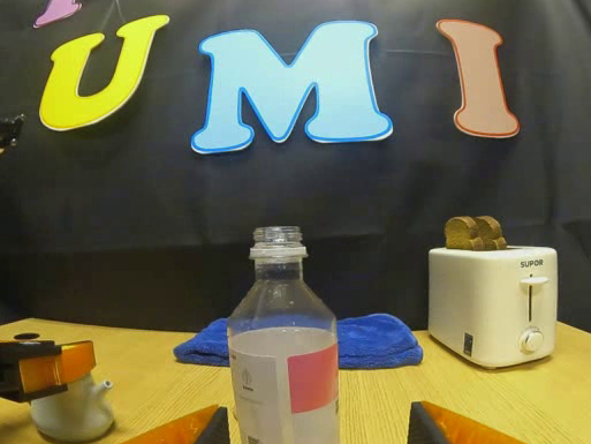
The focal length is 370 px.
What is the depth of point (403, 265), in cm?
60.2
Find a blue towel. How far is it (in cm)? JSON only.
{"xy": [377, 343], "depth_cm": 50.3}
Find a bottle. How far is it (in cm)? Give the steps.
Position in the image: (280, 325)
Edges: (231, 374), (337, 366)
Size in the image = √((337 − 231)² + (374 − 366)²) = 106 px
Real size ≈ 5.3 cm
Distance = focal length × real size ÷ size in the image = 370 × 5.3 ÷ 106 = 18.5 cm
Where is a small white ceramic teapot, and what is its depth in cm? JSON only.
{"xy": [69, 414], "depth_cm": 22.8}
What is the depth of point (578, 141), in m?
0.553
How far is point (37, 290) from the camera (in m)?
0.638
